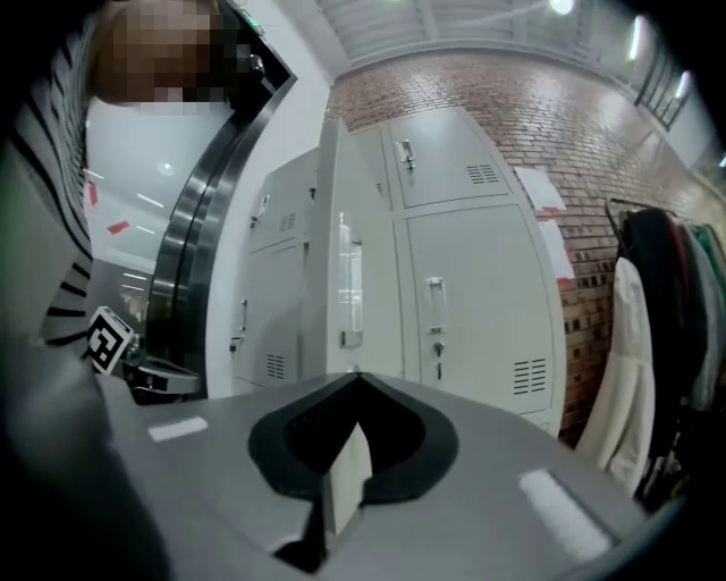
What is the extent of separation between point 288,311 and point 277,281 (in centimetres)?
10.6

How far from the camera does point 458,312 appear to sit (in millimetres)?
290

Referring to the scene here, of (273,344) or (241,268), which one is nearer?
(273,344)

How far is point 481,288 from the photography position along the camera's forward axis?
28.2cm

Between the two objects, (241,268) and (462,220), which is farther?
(241,268)

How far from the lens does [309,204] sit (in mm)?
499

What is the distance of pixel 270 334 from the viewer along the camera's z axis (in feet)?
1.466

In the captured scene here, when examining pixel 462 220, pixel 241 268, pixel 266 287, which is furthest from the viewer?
pixel 241 268

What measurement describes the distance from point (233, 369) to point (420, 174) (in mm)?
849

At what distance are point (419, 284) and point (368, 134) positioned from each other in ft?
1.879

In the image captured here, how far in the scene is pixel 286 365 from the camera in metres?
0.405

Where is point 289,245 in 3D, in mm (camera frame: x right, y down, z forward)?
(-225, -132, 489)

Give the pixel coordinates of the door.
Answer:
(338, 274)

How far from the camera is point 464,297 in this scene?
0.955ft

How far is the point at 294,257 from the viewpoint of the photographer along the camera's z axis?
0.472m

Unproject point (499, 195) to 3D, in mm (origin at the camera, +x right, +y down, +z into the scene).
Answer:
(306, -211, 298)

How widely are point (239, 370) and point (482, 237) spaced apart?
77.9cm

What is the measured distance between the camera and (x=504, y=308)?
10.21 inches
